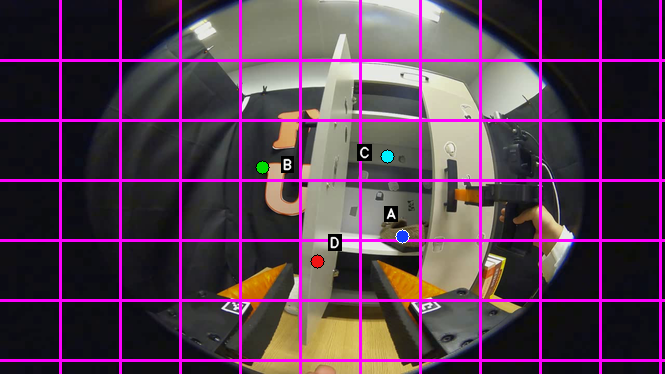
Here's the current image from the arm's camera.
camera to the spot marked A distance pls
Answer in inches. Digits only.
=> 16.2
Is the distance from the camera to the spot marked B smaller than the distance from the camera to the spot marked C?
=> no
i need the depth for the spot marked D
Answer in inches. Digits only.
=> 8.0
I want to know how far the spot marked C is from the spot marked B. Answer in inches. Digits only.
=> 30.3
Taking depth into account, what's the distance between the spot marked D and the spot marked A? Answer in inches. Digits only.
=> 11.9
